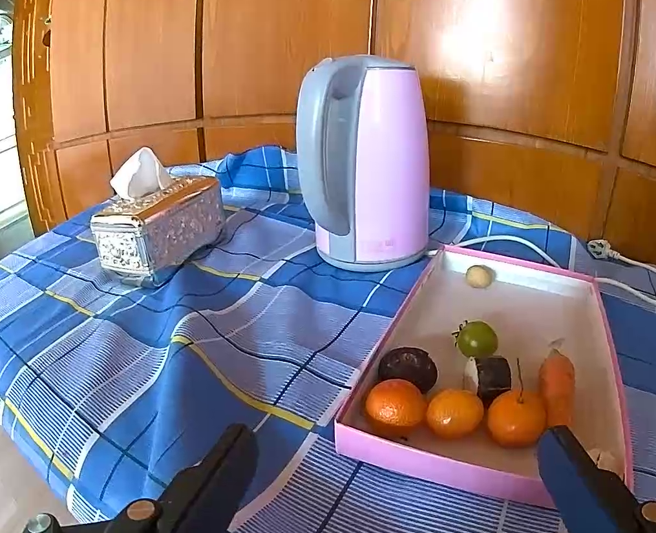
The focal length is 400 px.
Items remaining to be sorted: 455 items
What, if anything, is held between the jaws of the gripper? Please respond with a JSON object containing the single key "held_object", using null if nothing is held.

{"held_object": null}

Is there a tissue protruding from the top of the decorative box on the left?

Yes, a white tissue protrudes from the top of the box.

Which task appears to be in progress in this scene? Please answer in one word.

Sorting

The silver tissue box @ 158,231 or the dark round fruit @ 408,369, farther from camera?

silver tissue box

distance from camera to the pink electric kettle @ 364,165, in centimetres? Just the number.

40.4

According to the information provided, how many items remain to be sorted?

There are 455 items remaining to be sorted.

